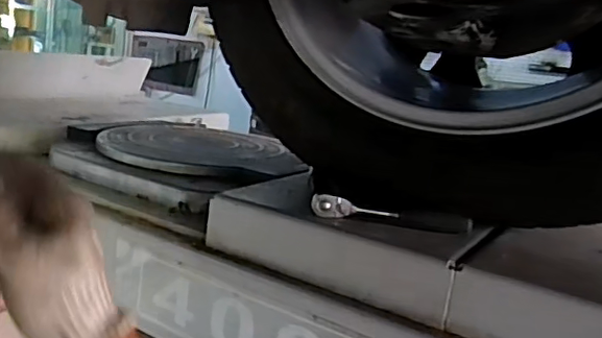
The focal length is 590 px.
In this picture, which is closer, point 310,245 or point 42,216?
point 42,216

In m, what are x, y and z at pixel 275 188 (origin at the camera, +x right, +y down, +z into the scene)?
(-0.031, 0.021, 0.663)

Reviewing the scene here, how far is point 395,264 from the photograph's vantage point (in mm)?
532

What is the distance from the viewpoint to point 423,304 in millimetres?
516

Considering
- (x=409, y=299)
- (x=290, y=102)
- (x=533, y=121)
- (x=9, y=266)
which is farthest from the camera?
(x=290, y=102)

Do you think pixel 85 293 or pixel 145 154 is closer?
pixel 85 293

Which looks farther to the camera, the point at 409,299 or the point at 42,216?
the point at 409,299

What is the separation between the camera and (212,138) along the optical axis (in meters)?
0.935

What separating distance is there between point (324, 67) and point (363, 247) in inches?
9.20

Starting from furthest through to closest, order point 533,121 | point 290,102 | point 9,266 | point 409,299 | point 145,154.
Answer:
1. point 145,154
2. point 290,102
3. point 533,121
4. point 409,299
5. point 9,266

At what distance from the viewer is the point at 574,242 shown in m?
0.586

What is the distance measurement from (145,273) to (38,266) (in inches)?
13.06

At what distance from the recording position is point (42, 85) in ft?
3.754

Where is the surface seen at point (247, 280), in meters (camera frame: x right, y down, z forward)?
(-0.055, 0.109, 0.585)

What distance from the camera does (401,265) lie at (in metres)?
0.531

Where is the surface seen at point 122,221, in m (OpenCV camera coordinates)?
(-0.208, 0.062, 0.664)

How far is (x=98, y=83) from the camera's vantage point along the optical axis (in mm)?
1245

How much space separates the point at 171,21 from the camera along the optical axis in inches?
32.60

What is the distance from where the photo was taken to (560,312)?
47.5 centimetres

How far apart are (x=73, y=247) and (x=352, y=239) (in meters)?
0.285

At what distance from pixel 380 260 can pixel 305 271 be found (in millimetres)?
75

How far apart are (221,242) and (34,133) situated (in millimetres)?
438

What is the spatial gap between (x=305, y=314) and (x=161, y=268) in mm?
175
